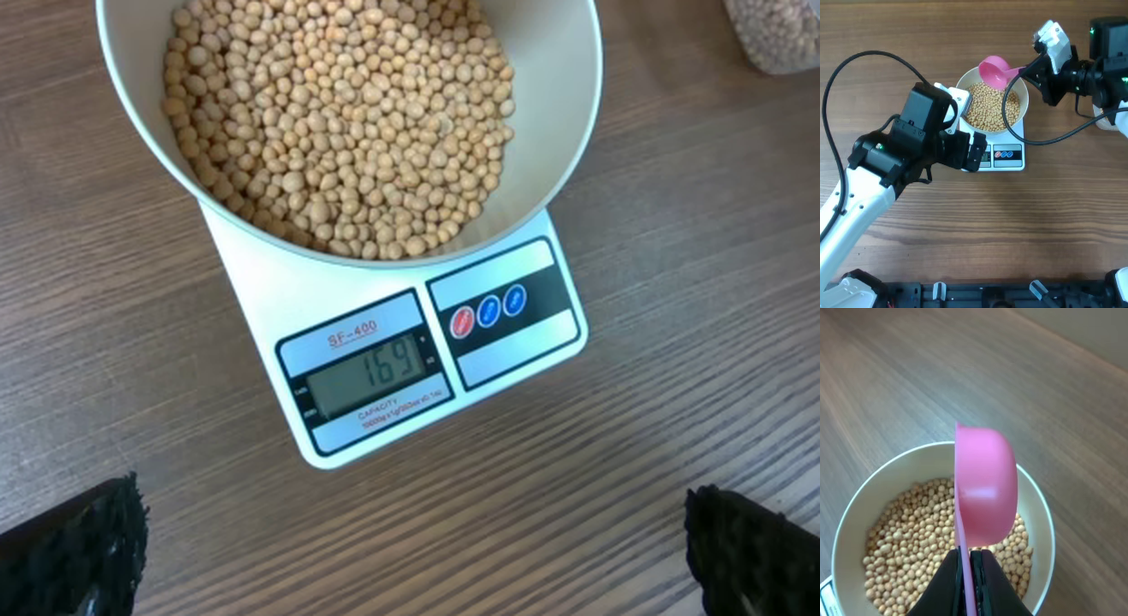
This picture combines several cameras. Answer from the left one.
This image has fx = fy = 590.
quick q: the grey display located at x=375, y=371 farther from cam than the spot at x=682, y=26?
nope
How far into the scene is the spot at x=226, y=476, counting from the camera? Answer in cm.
26.2 cm
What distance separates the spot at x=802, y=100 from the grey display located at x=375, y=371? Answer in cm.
32.4 cm
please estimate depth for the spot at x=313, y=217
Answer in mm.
216 mm
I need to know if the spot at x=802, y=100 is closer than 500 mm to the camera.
yep
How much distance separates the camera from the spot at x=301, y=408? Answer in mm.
257 mm
